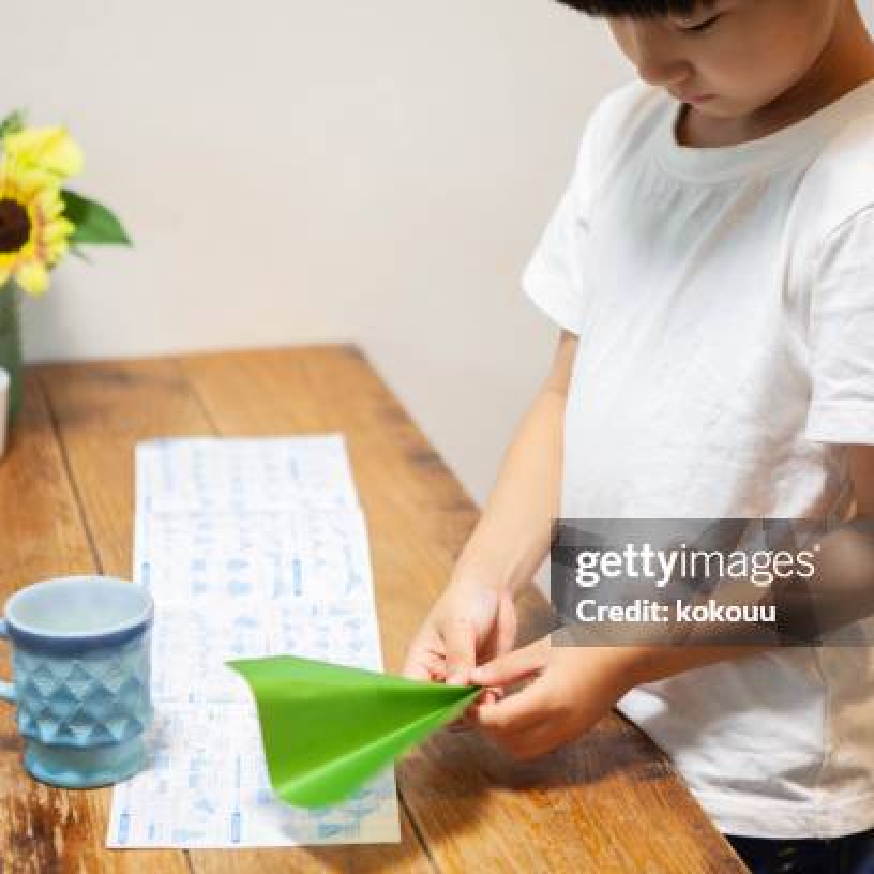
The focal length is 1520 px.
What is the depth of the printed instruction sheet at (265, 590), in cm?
106.1
